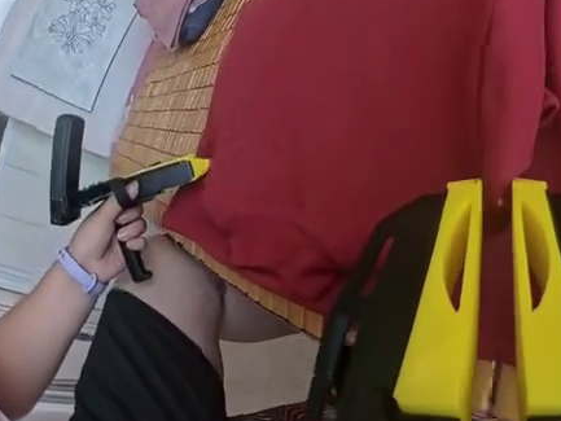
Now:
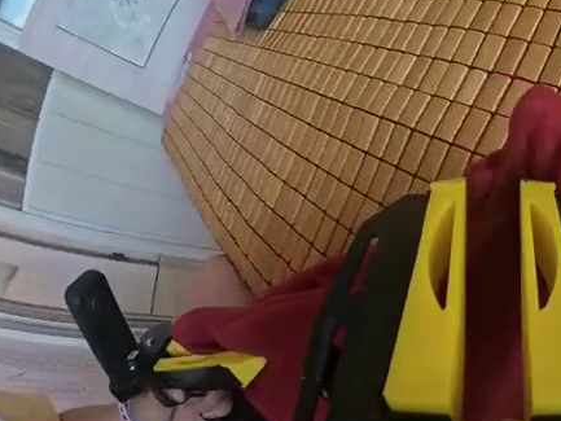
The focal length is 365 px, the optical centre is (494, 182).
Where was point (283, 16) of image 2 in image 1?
[211, 28]
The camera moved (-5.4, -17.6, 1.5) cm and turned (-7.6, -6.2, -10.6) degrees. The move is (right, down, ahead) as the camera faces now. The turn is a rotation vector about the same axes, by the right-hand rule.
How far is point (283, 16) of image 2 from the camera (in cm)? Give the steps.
Same point in image 1: (211, 28)
Lens distortion: too large to triangulate
Depth by eye: about 53.1 cm
